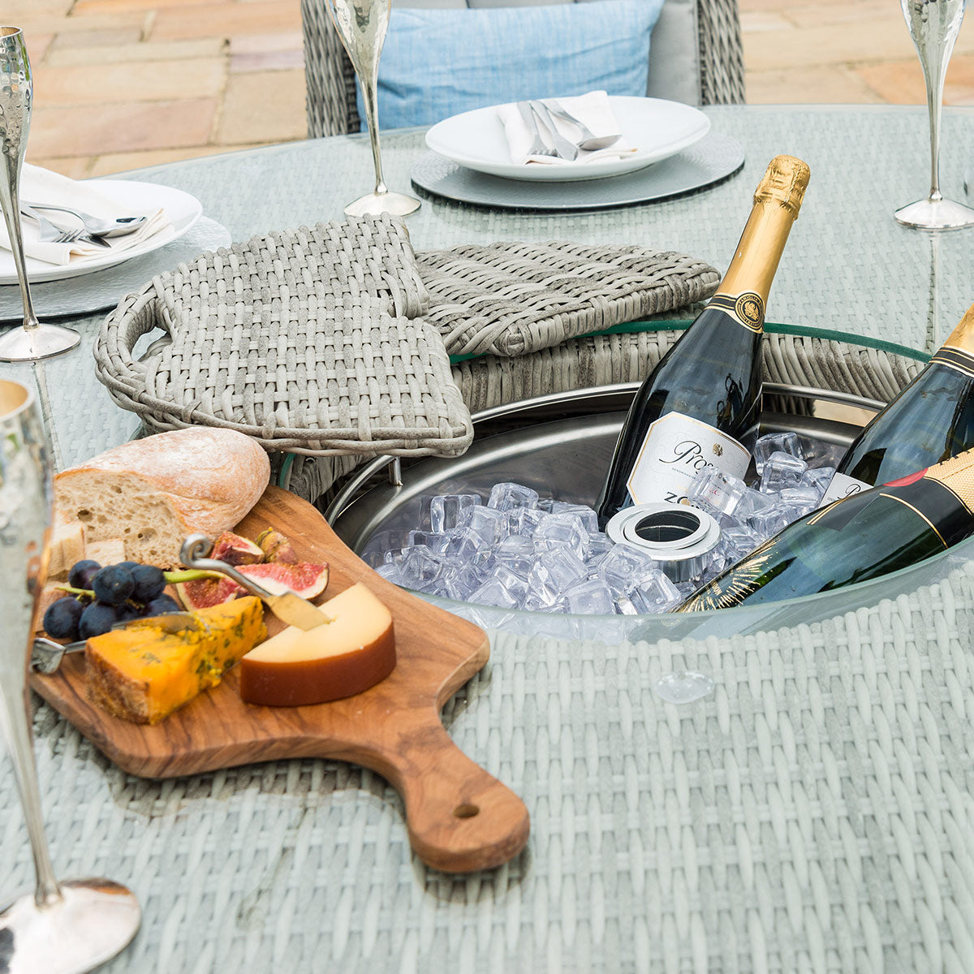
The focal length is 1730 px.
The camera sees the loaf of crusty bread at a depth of 1.00 m.
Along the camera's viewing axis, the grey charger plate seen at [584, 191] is 1.57 m out.
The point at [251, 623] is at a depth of 0.91 m.
